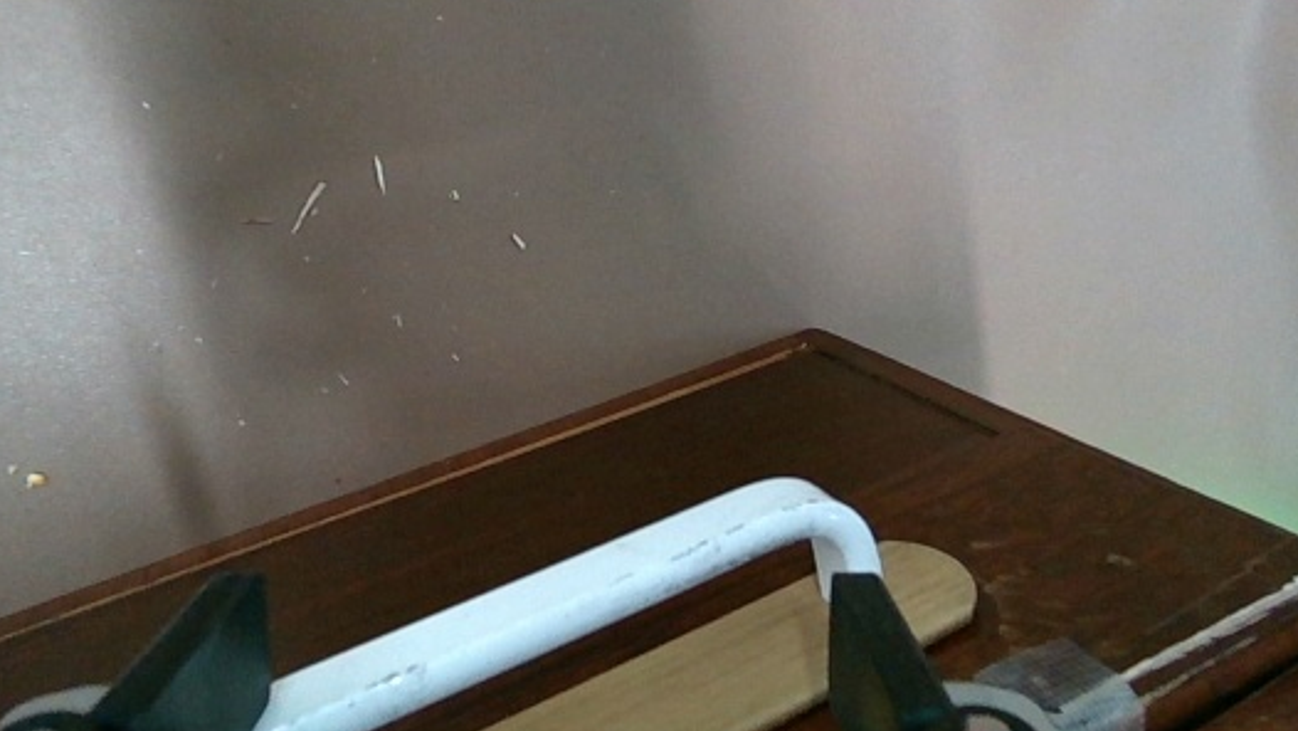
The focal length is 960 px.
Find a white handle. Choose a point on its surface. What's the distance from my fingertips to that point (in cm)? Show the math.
Where the fingertips would meet: at (552, 612), depth ≈ 16.4 cm
White handle: at (334, 702), depth ≈ 14.6 cm
Ahead = object depth - fingertip depth = 14.6 - 16.4 = -1.8 cm
Right of the fingertips ≈ -3.2 cm
Down from the fingertips ≈ 0.7 cm
Straight-line distance = sqrt(ahead^2 + right^2 + down^2) = sqrt((-1.8)^2 + (-3.2)^2 + 0.7^2) = 3.7 cm
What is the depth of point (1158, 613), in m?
0.175
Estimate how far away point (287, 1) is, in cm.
26.7
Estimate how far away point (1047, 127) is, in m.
0.382
